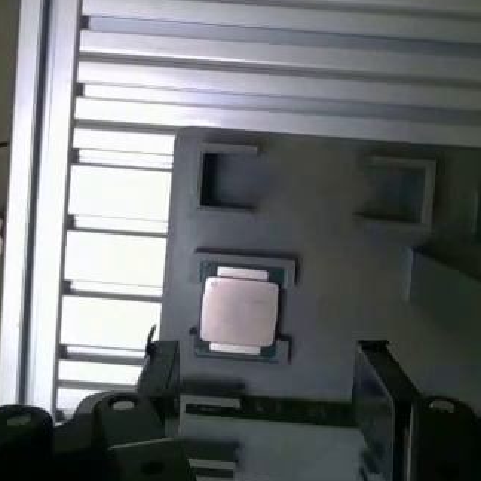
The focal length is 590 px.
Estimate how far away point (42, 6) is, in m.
0.346
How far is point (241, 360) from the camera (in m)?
0.345
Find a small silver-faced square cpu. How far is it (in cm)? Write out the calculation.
Position in the image: (239, 308)
Opposite edges: (203, 310), (277, 316)
Apparent span = √((277 − 203)² + (316 − 310)²) = 74 px
Real span ≈ 4.2 cm
Distance = focal length × real span ÷ apparent span = 590 × 4.2 ÷ 74 = 33.5 cm
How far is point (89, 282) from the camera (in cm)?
35.4
